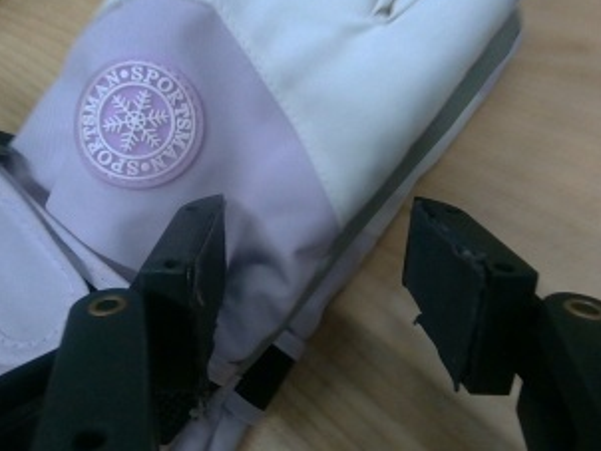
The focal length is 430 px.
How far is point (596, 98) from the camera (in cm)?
15.1
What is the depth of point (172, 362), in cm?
7.4
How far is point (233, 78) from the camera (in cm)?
9.5
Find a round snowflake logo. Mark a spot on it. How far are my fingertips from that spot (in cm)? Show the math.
Where the fingertips would meet: at (307, 245), depth ≈ 11.2 cm
Round snowflake logo: at (138, 128), depth ≈ 9.2 cm
Forward = object depth - fingertip depth = 9.2 - 11.2 = -2.0 cm
Right of the fingertips ≈ -3.8 cm
Down from the fingertips ≈ -2.7 cm
Straight-line distance = √(forward² + right² + down²) = √((-2.0)² + (-3.8)² + (-2.7)²) = 5.1 cm
